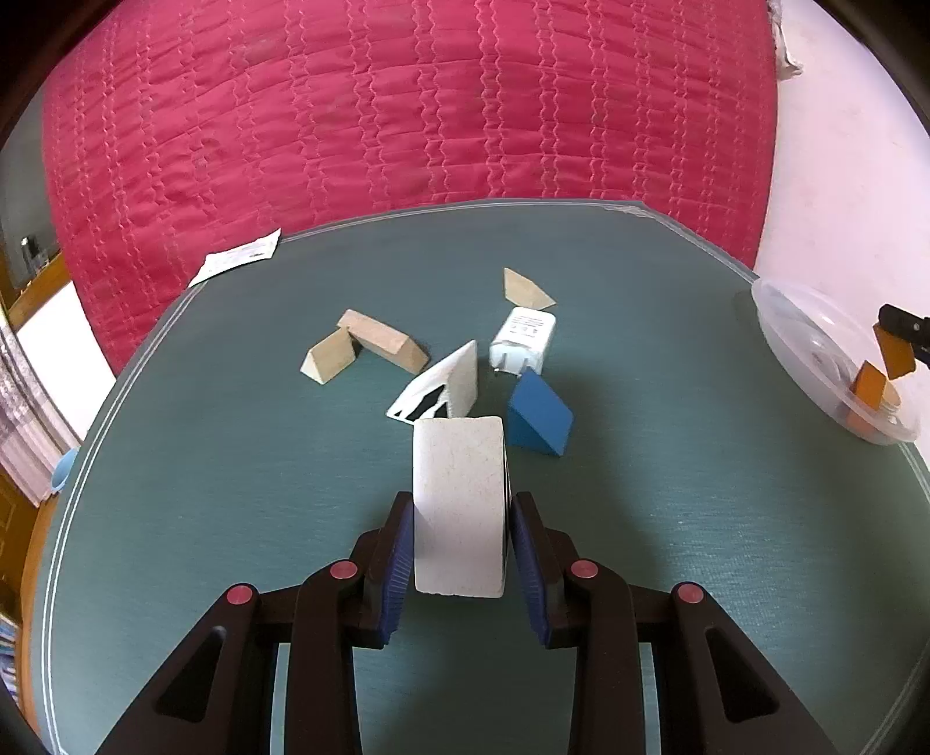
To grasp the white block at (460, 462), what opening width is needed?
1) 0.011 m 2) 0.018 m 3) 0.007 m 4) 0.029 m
4) 0.029 m

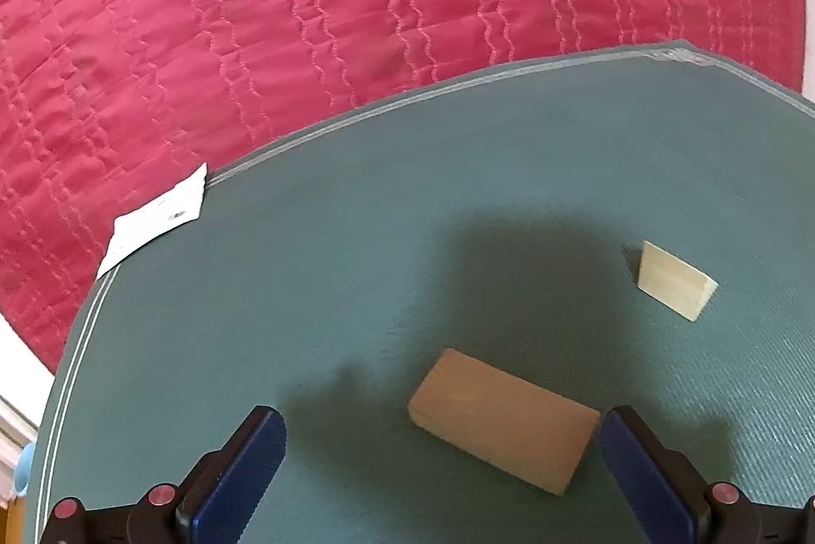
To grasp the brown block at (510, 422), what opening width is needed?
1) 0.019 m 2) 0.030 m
2) 0.030 m

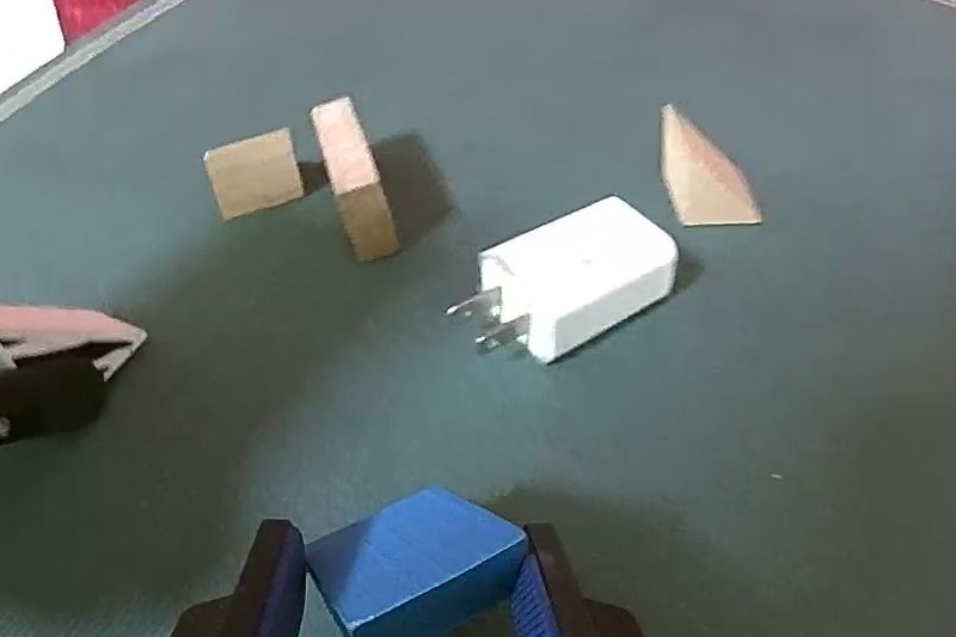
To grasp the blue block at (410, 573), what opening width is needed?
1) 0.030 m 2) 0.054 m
1) 0.030 m

